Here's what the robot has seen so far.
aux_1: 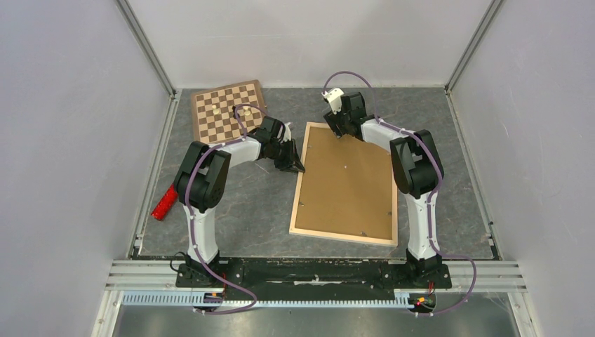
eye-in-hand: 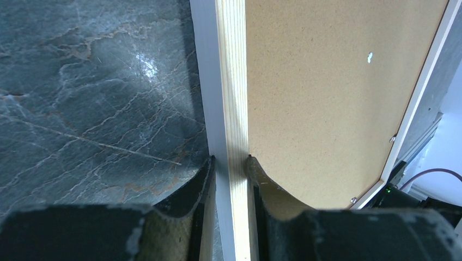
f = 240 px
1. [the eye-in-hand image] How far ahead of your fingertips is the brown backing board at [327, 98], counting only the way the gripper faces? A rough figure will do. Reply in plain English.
Depth-wise, along the approach, the brown backing board at [327, 98] lies in front of the fingers by 68 mm.
